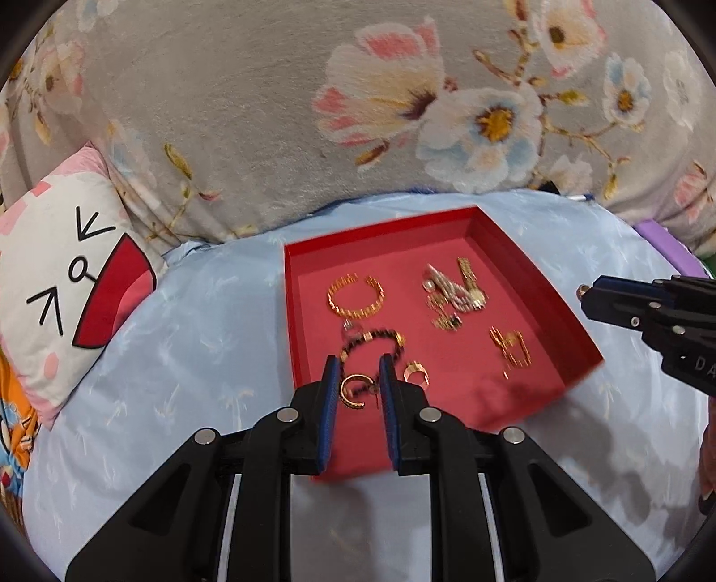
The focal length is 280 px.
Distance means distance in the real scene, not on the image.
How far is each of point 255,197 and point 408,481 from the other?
414mm

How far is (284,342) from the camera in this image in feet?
0.882

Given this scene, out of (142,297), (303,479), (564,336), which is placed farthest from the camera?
(142,297)

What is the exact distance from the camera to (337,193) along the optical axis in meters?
0.415

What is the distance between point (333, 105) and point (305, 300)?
251 millimetres

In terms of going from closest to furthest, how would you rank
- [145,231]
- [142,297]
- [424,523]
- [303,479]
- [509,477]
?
[509,477] < [424,523] < [303,479] < [142,297] < [145,231]

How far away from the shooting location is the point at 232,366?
0.251 metres

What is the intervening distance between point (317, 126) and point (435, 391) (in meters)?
0.344

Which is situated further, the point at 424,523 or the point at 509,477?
the point at 424,523

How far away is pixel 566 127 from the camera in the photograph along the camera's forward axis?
301 millimetres

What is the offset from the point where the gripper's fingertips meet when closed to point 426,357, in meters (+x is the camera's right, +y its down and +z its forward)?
(0.062, 0.025, 0.106)

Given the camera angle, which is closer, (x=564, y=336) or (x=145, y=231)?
(x=564, y=336)

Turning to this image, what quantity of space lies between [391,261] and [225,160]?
0.277 metres

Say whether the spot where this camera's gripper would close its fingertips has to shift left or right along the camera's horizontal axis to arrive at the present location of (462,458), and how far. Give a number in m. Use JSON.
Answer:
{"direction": "right", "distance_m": 0.026}

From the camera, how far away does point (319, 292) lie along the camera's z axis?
303mm

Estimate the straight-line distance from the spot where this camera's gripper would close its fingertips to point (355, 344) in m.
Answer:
0.121

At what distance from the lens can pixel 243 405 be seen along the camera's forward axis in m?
0.220

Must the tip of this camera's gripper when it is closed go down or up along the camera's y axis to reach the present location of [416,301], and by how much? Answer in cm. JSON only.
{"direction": "up", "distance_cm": 2.3}

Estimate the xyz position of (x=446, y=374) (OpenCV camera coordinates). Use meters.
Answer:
(0.077, 0.073, 0.223)

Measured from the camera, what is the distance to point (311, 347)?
0.256 m

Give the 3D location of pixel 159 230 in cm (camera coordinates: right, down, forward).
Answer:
(-36.5, -11.2, 40.3)

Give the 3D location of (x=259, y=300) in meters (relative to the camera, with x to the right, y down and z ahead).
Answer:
(-0.116, 0.011, 0.312)

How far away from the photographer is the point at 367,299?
0.289 meters

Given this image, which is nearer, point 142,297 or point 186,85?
point 186,85

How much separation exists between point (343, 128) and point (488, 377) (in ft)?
1.124

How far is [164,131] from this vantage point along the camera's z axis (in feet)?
0.886

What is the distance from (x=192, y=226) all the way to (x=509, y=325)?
49.1 centimetres
